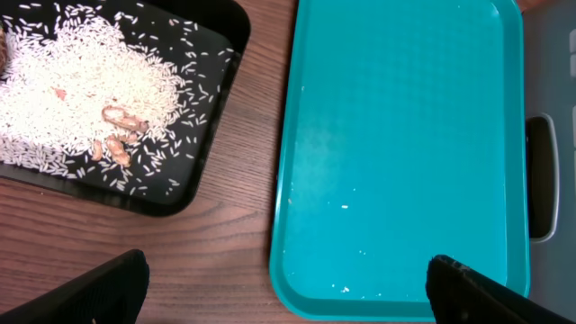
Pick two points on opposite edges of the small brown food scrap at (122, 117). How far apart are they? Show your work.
Real size ≈ 3.6 cm
Opposite edges: (104, 110), (147, 129)
Apparent size = √((147 − 104)² + (129 − 110)²) = 47 px
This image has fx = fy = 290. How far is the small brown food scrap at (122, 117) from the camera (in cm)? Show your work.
Depth = focal length × real size / apparent size = 290 × 3.6 / 47 = 22.2 cm
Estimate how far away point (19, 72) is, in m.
0.222
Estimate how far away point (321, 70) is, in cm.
30.3
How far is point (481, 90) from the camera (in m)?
0.363
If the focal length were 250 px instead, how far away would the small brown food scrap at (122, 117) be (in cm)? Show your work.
Depth = focal length × real size / apparent size = 250 × 3.6 / 47 = 19.1 cm
